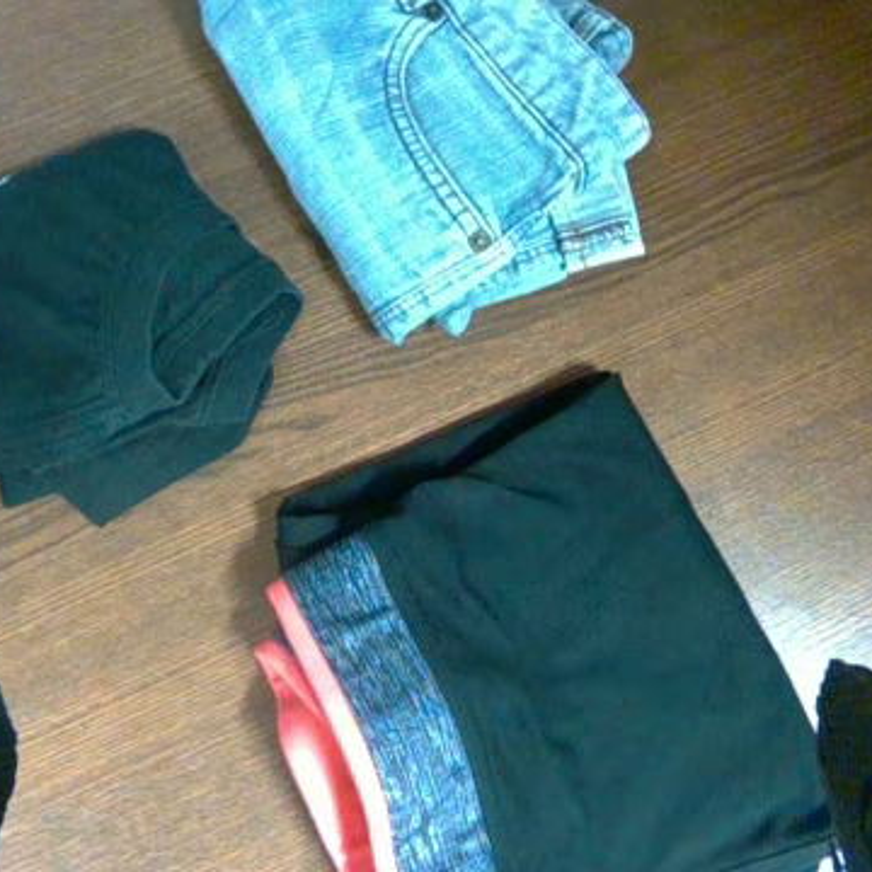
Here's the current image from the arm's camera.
How far must the fingertips go to be at the black garment seen at column 85, row 306? A rough figure will do.
29 cm.
How far must the fingertips go to be at the blue garment seen at column 451, row 119? A rough figure will do.
31 cm.
